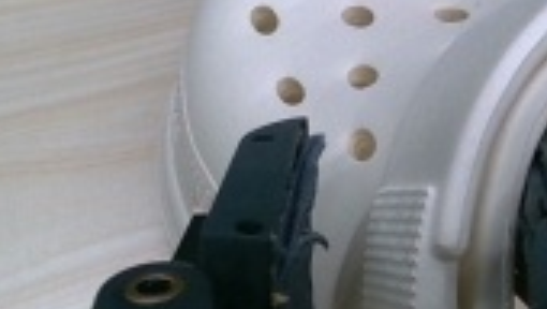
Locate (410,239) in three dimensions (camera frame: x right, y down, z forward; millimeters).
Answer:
(17, 11, 86)

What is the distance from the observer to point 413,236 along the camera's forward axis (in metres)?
0.09

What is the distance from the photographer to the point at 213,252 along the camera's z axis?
76mm

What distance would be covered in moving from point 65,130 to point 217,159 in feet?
0.33

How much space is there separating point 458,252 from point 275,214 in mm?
23

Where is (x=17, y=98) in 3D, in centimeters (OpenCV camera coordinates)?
(-8.5, -1.9, 24.6)

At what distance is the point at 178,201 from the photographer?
180 mm

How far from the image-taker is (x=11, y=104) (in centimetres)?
24.4

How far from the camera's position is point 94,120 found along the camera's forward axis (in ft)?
0.77

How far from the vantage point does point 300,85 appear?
0.15m

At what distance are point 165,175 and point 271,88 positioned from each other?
5.2 cm

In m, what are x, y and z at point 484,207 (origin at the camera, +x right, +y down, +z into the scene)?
(0.027, 0.007, 0.086)

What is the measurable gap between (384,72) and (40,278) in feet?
0.37

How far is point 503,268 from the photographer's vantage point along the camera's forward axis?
86mm

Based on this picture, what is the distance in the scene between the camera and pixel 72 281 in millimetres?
198

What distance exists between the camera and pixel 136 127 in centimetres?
23.2

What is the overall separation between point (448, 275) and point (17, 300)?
14.5 centimetres
